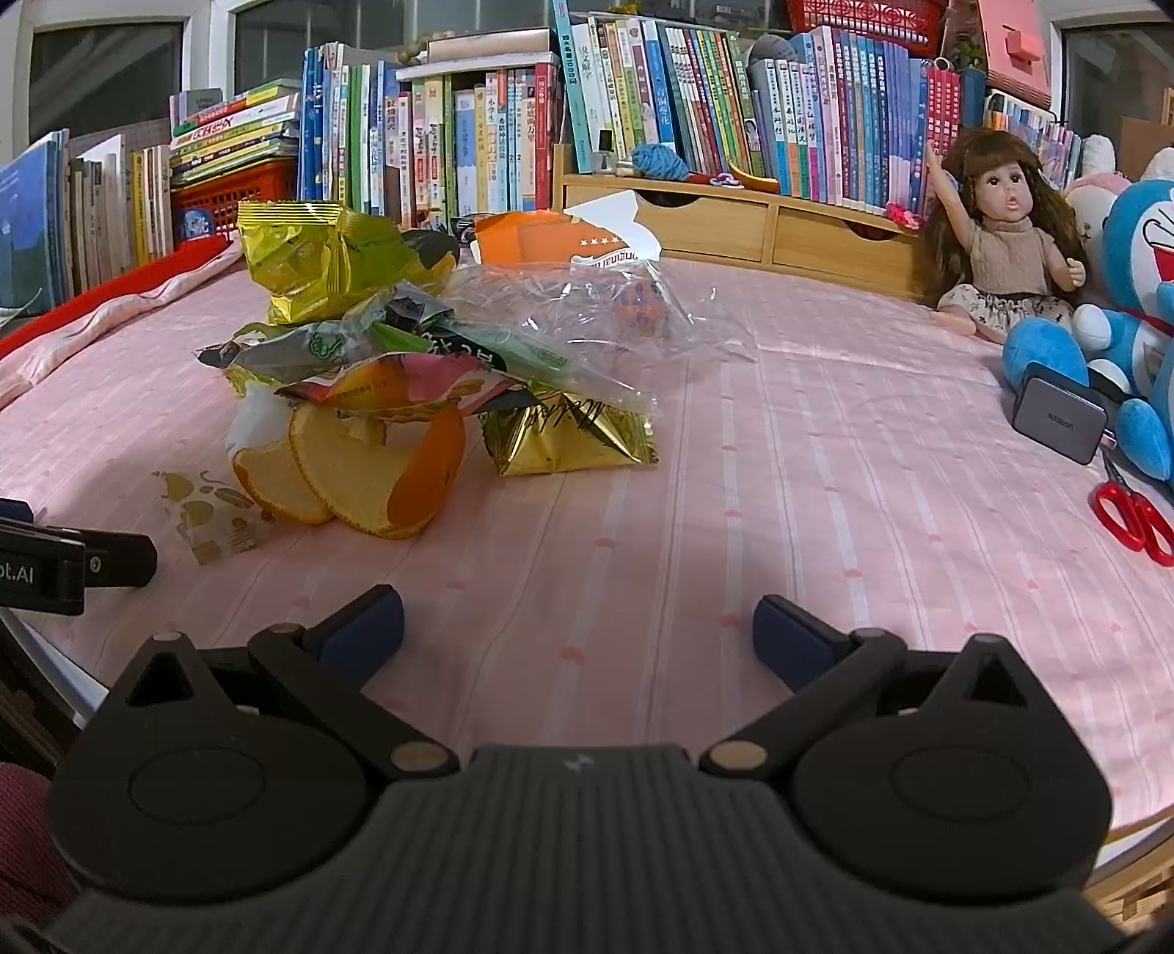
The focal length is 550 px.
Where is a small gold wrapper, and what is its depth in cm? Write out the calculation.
Pixel: (564, 432)
Edge pixels: (483, 436), (650, 424)
Span in the image = sqrt((650 - 483)**2 + (436 - 424)**2) = 167 px
True span ~ 6.4 cm
Distance from the camera = focal length * true span / span in the image = 550 * 6.4 / 167 = 21.1 cm
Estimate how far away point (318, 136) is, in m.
0.556
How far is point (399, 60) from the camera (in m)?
0.547
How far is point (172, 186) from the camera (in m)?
0.563
